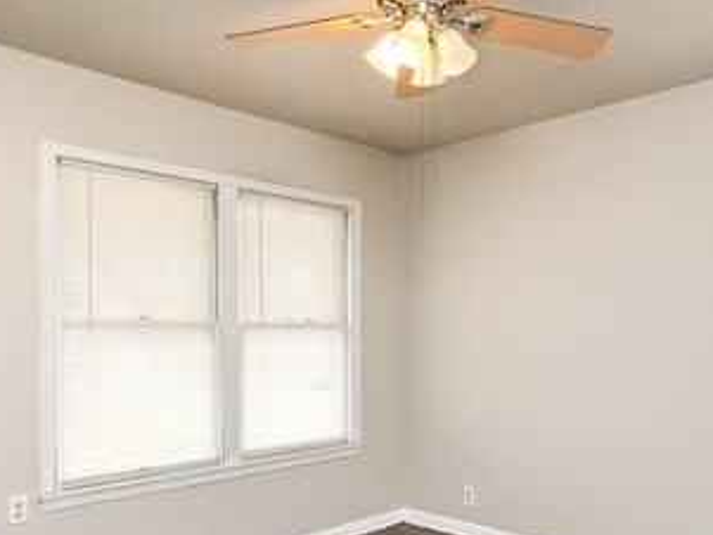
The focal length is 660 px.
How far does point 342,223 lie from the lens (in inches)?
185

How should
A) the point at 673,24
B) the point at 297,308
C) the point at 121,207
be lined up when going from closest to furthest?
the point at 673,24 → the point at 121,207 → the point at 297,308

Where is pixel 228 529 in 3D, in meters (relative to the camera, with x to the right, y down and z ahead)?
(-0.74, 1.55, 3.83)

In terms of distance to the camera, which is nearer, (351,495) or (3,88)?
(3,88)

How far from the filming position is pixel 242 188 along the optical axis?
4.11 m

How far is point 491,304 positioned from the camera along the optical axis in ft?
14.4

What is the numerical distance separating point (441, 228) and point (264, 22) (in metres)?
2.16

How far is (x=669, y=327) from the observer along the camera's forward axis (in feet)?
11.3

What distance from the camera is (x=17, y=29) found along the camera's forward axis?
3.18 m

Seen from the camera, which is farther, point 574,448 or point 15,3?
point 574,448

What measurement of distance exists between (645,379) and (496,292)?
117cm

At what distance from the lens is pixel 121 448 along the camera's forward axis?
354 cm

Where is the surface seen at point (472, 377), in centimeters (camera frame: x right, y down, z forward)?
(81, 77, 444)

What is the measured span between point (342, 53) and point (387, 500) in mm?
3049

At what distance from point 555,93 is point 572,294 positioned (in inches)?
45.6

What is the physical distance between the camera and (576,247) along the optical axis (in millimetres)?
3928

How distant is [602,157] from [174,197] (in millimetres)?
2448

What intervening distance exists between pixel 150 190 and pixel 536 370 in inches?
97.8

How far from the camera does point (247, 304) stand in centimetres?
413

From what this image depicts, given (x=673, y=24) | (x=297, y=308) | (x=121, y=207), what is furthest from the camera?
(x=297, y=308)

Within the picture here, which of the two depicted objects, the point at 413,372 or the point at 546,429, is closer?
the point at 546,429

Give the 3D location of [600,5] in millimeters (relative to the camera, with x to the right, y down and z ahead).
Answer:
(989, -1033, 2710)

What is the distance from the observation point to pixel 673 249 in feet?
11.4
